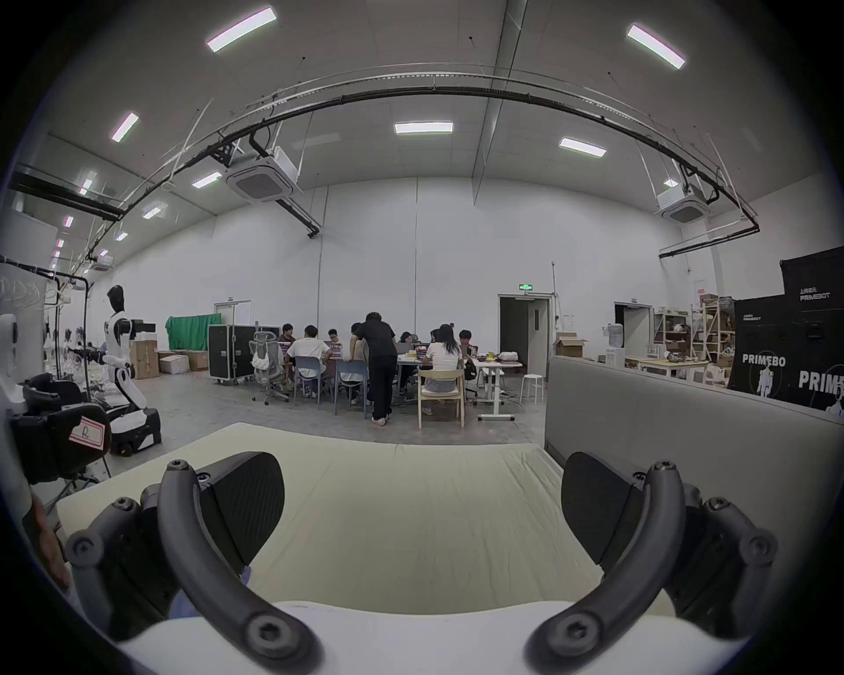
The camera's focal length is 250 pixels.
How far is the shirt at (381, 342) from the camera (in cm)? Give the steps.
Real size ≈ 53.0 cm
Opposite edges: (366, 321), (390, 355)
Apparent size = sqrt((390 - 366)^2 + (355 - 321)^2) = 42 px
Depth = focal length * real size / apparent size = 250 * 53.0 / 42 = 315.5 cm
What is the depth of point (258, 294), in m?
6.20
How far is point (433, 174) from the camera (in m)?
5.91
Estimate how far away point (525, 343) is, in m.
6.74
